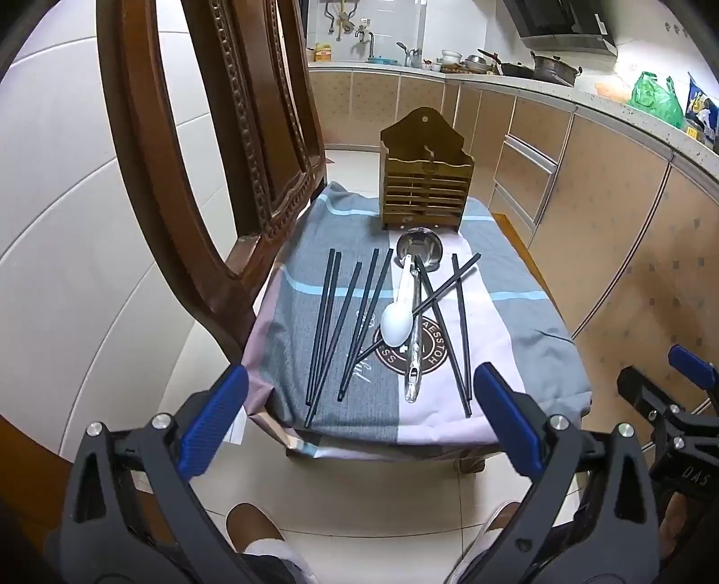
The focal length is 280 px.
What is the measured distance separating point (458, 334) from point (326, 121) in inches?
89.25

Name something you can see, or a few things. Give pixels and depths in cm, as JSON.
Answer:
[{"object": "steel ladle", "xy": [416, 252], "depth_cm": 38.3}]

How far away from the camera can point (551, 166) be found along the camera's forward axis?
2.268 ft

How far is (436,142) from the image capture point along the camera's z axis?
0.404 m

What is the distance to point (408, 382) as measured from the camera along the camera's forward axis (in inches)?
9.96

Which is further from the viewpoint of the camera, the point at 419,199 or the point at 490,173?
the point at 490,173

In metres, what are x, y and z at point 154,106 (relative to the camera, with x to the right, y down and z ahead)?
(-0.124, -0.108, 0.104)

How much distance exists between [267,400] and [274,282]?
13.4 centimetres

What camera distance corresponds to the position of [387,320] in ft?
0.960

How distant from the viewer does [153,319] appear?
1.906 feet

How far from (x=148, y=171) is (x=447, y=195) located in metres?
0.408

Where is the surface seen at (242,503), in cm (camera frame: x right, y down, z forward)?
(-26.6, 49.1, 43.3)

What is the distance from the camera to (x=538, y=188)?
784 millimetres

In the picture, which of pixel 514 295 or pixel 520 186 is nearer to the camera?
pixel 514 295

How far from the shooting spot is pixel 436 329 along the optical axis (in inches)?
11.88

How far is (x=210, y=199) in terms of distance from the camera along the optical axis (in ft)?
2.782

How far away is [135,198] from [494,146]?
54.74 inches

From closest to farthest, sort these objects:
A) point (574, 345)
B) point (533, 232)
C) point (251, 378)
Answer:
point (251, 378)
point (574, 345)
point (533, 232)
